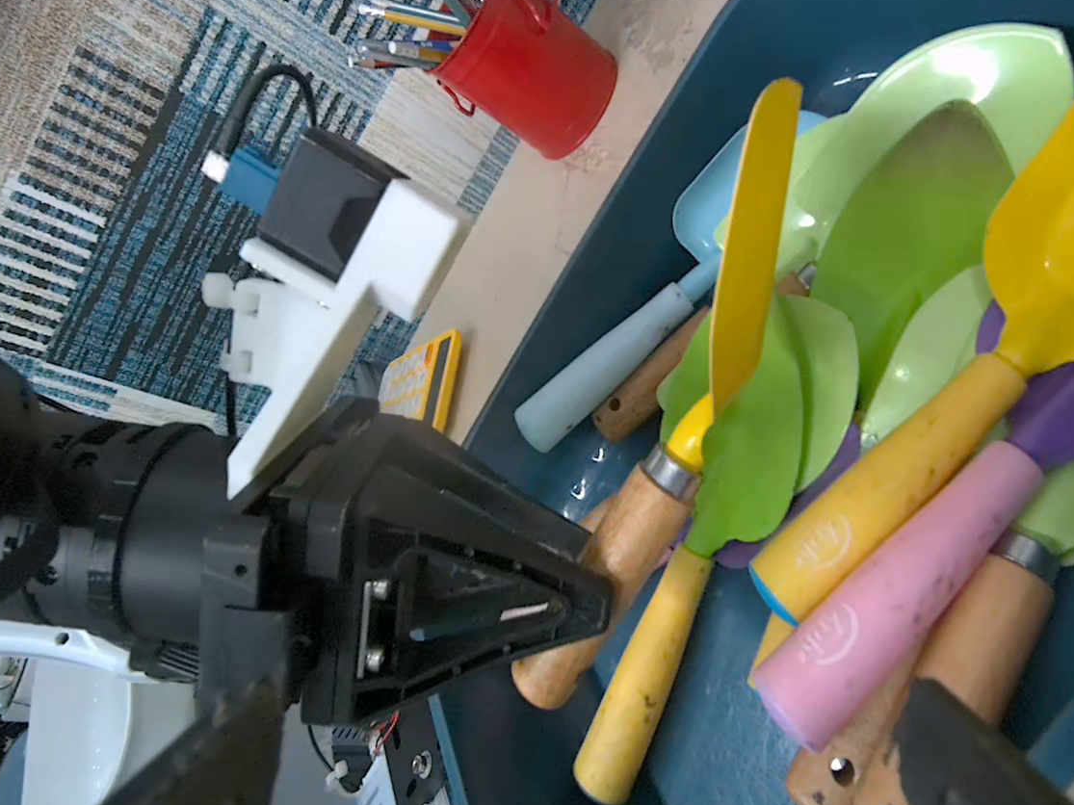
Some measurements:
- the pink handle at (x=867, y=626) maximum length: 104 millimeters
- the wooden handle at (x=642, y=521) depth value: 203 millimeters
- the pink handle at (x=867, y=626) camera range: 186 millimeters
